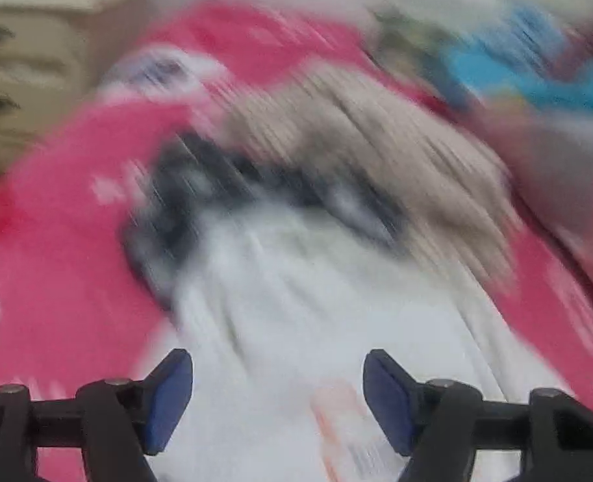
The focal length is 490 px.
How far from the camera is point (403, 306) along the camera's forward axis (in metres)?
0.43

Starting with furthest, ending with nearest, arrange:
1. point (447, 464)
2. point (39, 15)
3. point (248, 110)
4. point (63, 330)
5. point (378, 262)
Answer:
point (39, 15) > point (248, 110) > point (378, 262) > point (63, 330) > point (447, 464)

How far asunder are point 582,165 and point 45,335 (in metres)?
0.58

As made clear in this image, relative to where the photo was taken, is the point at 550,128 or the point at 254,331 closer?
the point at 254,331

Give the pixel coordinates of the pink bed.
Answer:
(47, 230)

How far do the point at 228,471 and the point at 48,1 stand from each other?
97.2 cm

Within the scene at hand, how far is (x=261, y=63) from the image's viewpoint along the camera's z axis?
83.4cm

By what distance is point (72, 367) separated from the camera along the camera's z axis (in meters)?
0.33

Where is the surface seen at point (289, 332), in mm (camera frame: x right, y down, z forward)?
(-5, 70, 368)

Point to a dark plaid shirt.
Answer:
[234,184]

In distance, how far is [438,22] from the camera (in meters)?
1.05

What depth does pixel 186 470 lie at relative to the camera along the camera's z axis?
274 mm

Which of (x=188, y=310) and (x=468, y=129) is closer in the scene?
(x=188, y=310)

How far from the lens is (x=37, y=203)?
17.75 inches

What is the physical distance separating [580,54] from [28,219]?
999 millimetres

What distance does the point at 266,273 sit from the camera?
379mm

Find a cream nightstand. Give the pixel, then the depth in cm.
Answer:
(13, 62), 91.9 cm

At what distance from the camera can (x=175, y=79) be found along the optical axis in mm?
722

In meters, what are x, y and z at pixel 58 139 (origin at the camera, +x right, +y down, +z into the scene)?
(-0.295, -0.127, 0.543)

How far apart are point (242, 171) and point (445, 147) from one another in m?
0.22

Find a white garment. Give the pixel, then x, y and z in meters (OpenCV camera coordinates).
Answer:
(291, 321), at (-0.003, 0.062, 0.373)
